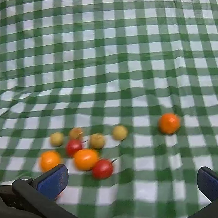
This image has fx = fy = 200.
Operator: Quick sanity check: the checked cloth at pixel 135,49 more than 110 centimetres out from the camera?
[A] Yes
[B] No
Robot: [B] No
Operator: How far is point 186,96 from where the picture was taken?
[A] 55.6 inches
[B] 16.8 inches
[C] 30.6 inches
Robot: [B] 16.8 inches
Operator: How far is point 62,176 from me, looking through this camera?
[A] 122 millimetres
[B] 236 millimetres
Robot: [A] 122 millimetres
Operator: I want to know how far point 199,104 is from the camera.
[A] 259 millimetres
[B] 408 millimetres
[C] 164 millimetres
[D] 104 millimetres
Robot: [B] 408 millimetres
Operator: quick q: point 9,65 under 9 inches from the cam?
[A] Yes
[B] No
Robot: [B] No
